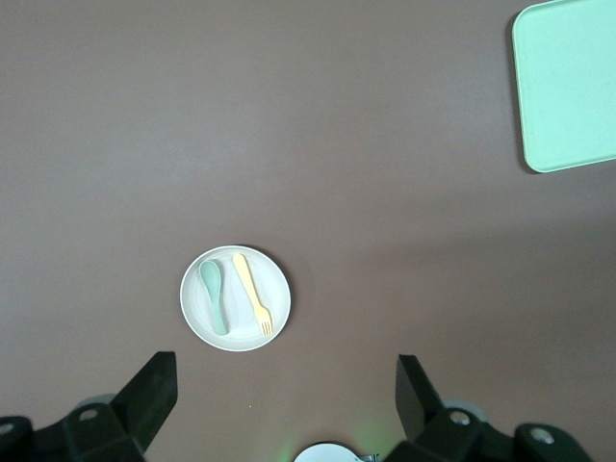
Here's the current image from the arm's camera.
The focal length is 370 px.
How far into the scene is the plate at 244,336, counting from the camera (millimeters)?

About 698 mm from the camera.

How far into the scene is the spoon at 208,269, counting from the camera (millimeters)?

About 670 mm from the camera.

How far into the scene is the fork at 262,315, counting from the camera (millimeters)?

About 685 mm from the camera.

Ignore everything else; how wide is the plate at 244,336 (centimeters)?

That'd be about 19.9 cm.

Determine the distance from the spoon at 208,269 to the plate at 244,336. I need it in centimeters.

That's roughly 14.5 cm.

